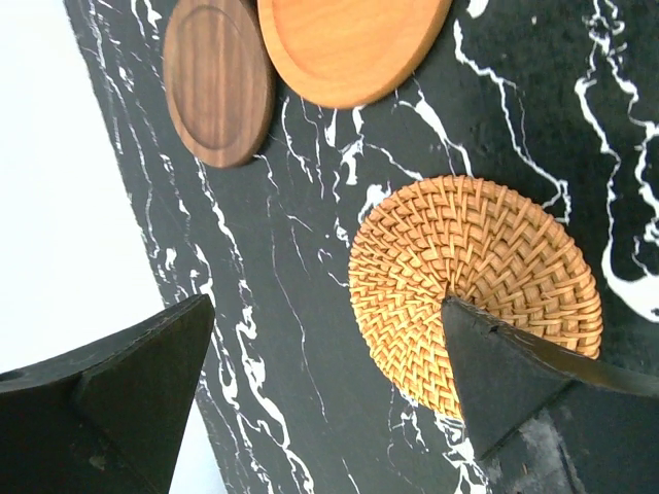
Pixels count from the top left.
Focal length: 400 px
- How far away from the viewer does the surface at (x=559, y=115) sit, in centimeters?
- 11.9 cm
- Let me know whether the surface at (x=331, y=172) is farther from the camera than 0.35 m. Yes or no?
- No
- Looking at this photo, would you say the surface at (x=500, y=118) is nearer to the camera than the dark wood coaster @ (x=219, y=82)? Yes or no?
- Yes
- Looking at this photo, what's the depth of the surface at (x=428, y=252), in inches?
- 5.9 in
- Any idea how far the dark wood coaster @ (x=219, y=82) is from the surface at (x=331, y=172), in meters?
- 0.080 m
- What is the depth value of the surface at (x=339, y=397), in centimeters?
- 21.7 cm
